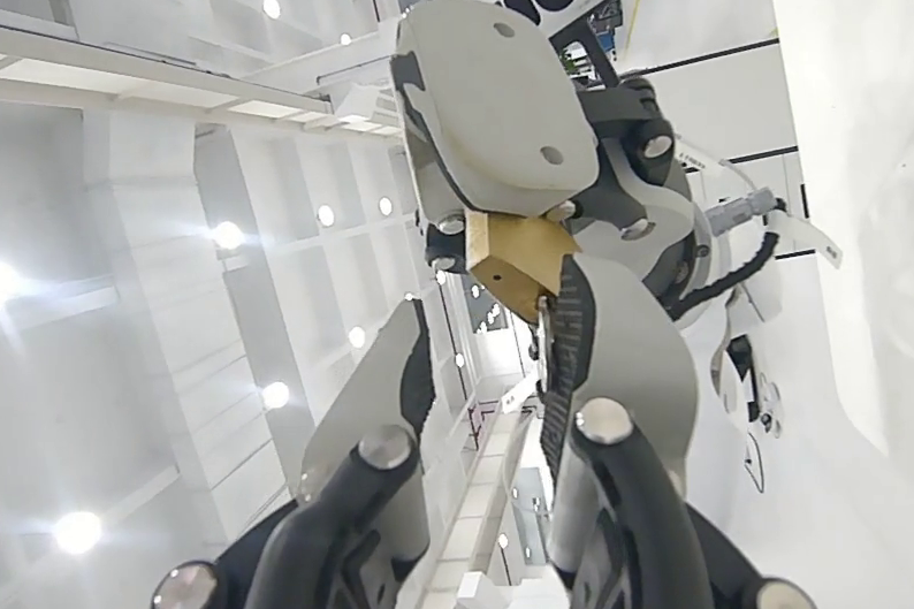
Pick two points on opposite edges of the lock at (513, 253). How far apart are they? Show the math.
Real size ≈ 2.9 cm
Edge pixels: (488, 291), (538, 218)
Apparent size = √((538 - 488)² + (291 - 218)²) = 88 px
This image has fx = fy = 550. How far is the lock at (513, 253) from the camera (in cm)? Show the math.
Distance from the camera = focal length × real size / apparent size = 550 × 2.9 / 88 = 18.1 cm
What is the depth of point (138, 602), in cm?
361.0
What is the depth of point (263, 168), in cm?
528.7
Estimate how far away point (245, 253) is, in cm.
502.8
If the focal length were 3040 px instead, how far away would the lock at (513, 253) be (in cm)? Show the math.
Distance from the camera = focal length × real size / apparent size = 3040 × 2.9 / 88 = 100.2 cm
